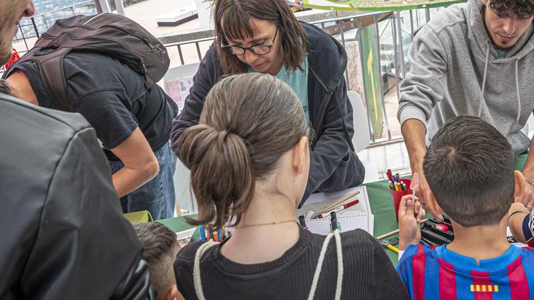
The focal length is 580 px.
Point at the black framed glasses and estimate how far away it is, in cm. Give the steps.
Pixel: (251, 47)
Endpoints: (221, 47), (275, 39)
Size in pixels = √((275 − 221)² + (47 − 39)²) = 55 px
Real size ≈ 13.4 cm
Distance from the camera = focal length × real size ÷ size in pixels = 580 × 13.4 ÷ 55 = 141.3 cm
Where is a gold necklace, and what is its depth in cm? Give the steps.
Pixel: (264, 224)
Endpoints: (233, 228), (297, 221)
Size in pixels = √((297 − 233)² + (228 − 221)²) = 64 px
Real size ≈ 9.8 cm
Distance from the camera = focal length × real size ÷ size in pixels = 580 × 9.8 ÷ 64 = 88.8 cm
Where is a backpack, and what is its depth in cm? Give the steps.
Pixel: (97, 41)
Endpoints: (5, 73), (166, 49)
Size in pixels = √((166 − 5)² + (73 − 49)²) = 163 px
Real size ≈ 41.9 cm
Distance from the camera = focal length × real size ÷ size in pixels = 580 × 41.9 ÷ 163 = 149.1 cm
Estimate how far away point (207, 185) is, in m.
0.833
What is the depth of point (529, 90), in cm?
158.1
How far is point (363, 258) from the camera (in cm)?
87.4
